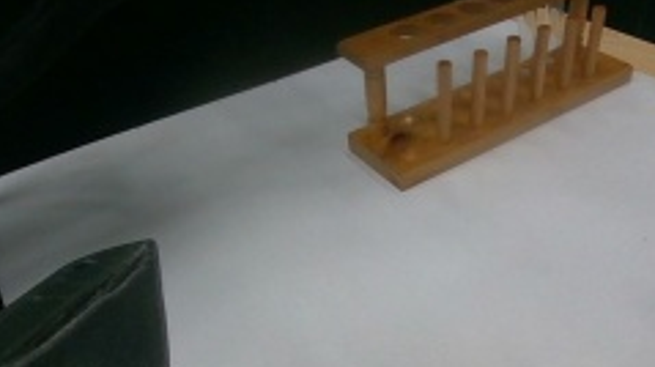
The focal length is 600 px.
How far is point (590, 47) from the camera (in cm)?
46.3
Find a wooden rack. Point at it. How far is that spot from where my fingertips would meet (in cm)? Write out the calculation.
Where the fingertips would meet: at (440, 264), depth ~ 11.2 cm
Wooden rack: at (412, 141), depth ~ 42.3 cm
Forward = object depth - fingertip depth = 42.3 - 11.2 = 31.1 cm
Right of the fingertips ~ 0.5 cm
Down from the fingertips ~ -6.9 cm
Distance = sqrt(forward**2 + right**2 + down**2) = sqrt(31.1**2 + 0.5**2 + (-6.9)**2) = 31.9 cm
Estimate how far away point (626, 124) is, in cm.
44.9
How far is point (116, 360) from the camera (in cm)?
7.3
